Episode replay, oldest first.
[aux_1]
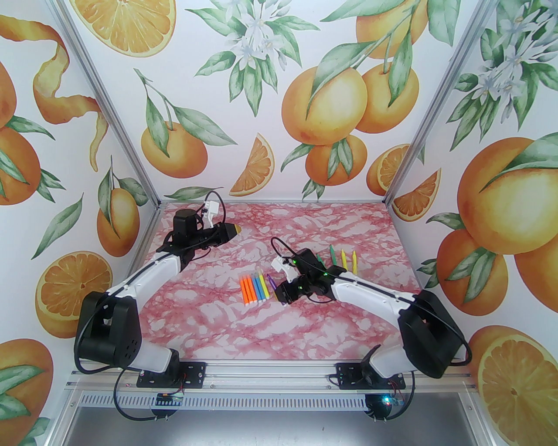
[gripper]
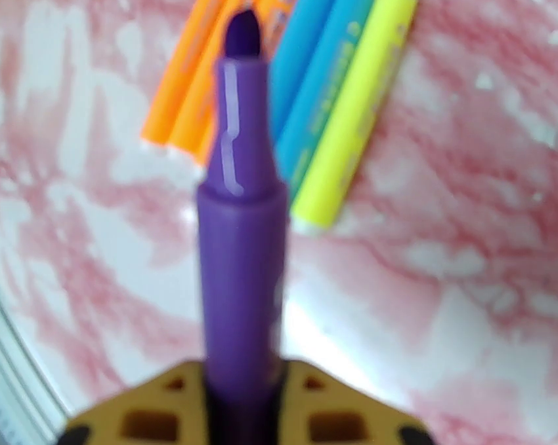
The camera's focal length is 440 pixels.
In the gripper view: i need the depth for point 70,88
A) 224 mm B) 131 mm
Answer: A
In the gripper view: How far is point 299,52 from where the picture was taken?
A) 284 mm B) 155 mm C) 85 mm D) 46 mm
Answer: B
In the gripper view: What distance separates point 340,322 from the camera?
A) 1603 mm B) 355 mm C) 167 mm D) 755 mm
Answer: C
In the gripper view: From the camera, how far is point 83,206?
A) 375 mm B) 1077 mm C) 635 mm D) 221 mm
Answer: D
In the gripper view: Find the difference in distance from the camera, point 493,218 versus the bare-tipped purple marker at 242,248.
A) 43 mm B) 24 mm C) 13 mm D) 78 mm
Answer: D
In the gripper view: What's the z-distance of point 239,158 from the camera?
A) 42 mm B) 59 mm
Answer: B
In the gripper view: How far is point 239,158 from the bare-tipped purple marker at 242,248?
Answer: 14 mm
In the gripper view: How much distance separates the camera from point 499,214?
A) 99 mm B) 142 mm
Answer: B
